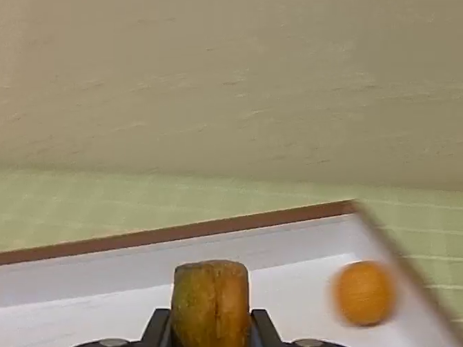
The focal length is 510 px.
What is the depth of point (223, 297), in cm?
14.3
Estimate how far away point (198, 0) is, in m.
0.44
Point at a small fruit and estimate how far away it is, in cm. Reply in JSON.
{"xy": [210, 312], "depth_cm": 14.1}
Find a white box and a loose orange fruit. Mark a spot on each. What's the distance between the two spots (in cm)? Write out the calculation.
White box: pixel (60, 283), depth ≈ 33.7 cm
Loose orange fruit: pixel (363, 292), depth ≈ 28.8 cm
Offset in the image plane ≈ 19.3 cm
Depth offset = 33.7 - 28.8 = 4.9 cm
Straight-line distance = √(offset in the image plane² + depth offset²) = √(19.3² + 4.9²) = 19.9 cm
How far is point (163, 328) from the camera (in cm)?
13.2
